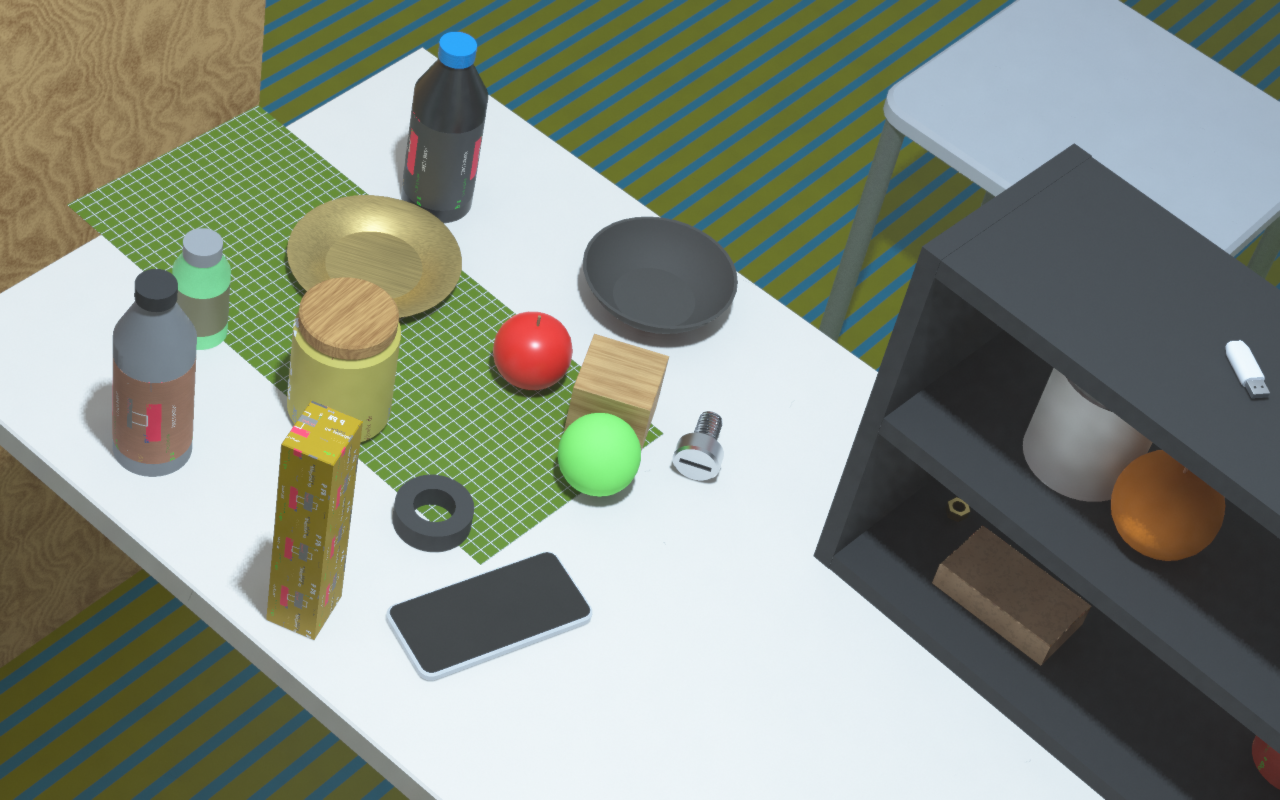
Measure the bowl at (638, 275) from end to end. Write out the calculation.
Physical size ≈ 12.7 cm
Endpoints: (584, 275), (736, 275)
Apparent size = 736 - 584 = 152 px
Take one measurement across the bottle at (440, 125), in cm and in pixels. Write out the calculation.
Physical size ≈ 5.9 cm
Endpoints: (410, 121), (482, 131)
Apparent size = √((482 - 410)² + (131 - 121)²) = 73 px
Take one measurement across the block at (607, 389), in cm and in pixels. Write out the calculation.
Physical size ≈ 6.5 cm
Endpoints: (576, 381), (657, 402)
Apparent size = √((657 - 576)² + (402 - 381)²) = 84 px
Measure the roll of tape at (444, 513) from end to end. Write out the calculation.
Physical size ≈ 6.0 cm
Endpoints: (393, 513), (473, 513)
Apparent size = 473 - 393 = 80 px
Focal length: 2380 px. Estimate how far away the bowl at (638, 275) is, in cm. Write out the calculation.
Depth = focal length · physical size / apparent size = 2380 · 12.7 / 152 = 198.9 cm
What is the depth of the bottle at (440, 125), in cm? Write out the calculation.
Depth = focal length · physical size / apparent size = 2380 · 5.9 / 73 = 192.4 cm
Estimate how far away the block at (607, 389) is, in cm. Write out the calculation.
Depth = focal length · physical size / apparent size = 2380 · 6.5 / 84 = 184.2 cm
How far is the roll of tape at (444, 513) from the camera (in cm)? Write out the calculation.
Depth = focal length · physical size / apparent size = 2380 · 6.0 / 80 = 178.5 cm
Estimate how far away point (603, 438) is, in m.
1.79
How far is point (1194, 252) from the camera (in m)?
1.63
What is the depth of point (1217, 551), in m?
1.67
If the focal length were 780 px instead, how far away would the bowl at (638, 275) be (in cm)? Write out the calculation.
Depth = focal length · physical size / apparent size = 780 · 12.7 / 152 = 65.2 cm
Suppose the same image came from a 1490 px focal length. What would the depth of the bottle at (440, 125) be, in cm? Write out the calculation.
Depth = focal length · physical size / apparent size = 1490 · 5.9 / 73 = 120.4 cm
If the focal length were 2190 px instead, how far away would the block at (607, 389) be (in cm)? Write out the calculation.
Depth = focal length · physical size / apparent size = 2190 · 6.5 / 84 = 169.5 cm
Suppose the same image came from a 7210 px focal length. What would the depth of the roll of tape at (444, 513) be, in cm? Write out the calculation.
Depth = focal length · physical size / apparent size = 7210 · 6.0 / 80 = 540.8 cm
